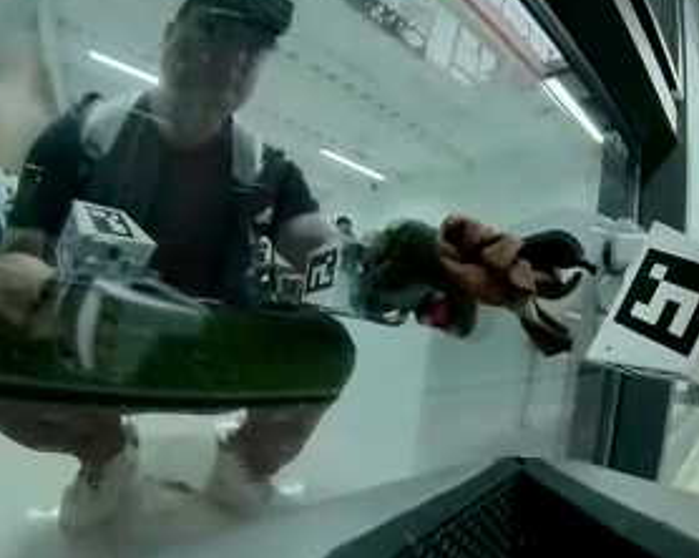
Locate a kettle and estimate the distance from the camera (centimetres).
I don't see any kettle in this image.
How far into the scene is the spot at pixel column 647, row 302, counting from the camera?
15.6 cm.
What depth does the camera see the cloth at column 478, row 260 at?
It's 25.7 cm away.
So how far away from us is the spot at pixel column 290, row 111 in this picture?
Roughly 32.9 cm from the viewpoint.
